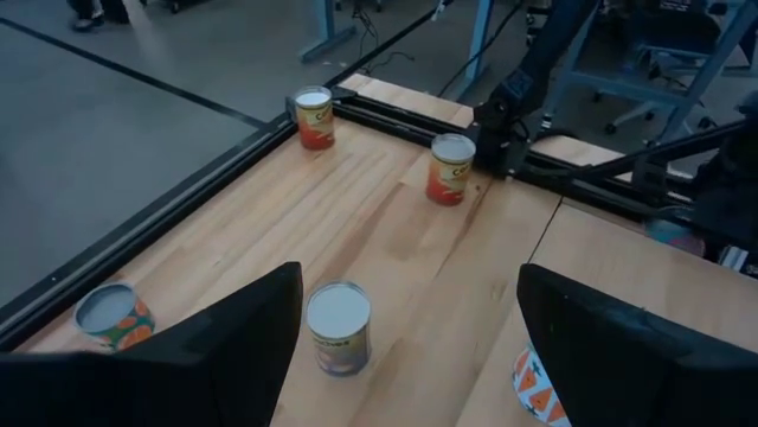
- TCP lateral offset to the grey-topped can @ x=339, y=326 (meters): 0.05 to the left
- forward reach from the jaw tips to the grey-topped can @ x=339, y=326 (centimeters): 23
